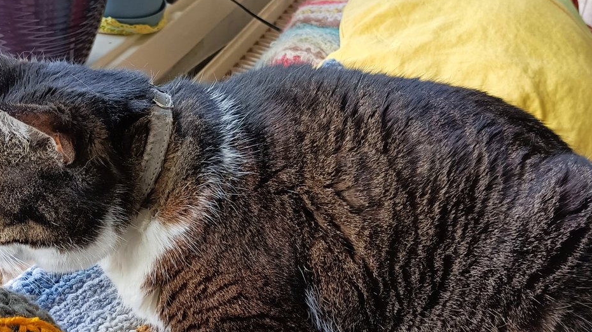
### Find the depth of the grey collar. Round it.
42 centimetres

### Give your best guess for how wide the grey collar is. Round it.
1 centimetre

